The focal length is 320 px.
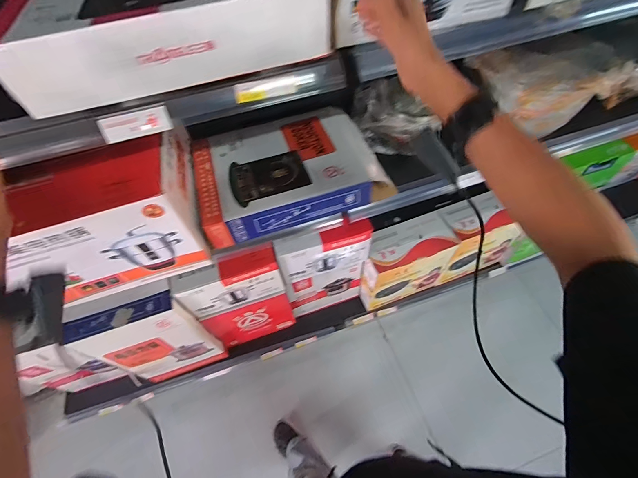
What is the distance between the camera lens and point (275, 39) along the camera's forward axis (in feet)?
1.462

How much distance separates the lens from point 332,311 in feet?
4.934

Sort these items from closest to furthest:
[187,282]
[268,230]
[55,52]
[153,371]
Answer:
[55,52] < [268,230] < [187,282] < [153,371]

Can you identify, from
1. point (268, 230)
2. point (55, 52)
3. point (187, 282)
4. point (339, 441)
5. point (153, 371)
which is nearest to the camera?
point (55, 52)

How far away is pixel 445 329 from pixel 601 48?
1.131 meters

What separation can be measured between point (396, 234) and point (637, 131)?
3.779ft

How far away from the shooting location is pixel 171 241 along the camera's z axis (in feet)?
2.214

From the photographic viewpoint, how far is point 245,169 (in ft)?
2.706

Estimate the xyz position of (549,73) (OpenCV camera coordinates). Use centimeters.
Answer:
(57.7, -41.7, 80.9)

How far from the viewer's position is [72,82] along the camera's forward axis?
424 mm

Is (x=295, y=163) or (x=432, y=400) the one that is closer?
(x=295, y=163)

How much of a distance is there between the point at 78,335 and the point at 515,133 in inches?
43.87

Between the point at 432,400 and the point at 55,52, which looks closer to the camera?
the point at 55,52

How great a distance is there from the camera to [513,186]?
0.338 meters

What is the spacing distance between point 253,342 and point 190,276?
1.965 ft

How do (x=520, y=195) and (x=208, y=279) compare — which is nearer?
(x=520, y=195)

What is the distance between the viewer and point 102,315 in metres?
0.953

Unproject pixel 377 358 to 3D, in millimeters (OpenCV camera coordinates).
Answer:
(287, 589, 1590)

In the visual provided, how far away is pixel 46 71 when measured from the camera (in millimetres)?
403

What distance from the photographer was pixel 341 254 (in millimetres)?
1124

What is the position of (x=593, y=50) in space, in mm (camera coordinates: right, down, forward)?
(737, -506, 865)

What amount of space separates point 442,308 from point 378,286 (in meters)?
0.422

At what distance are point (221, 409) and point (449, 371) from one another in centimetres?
105.7
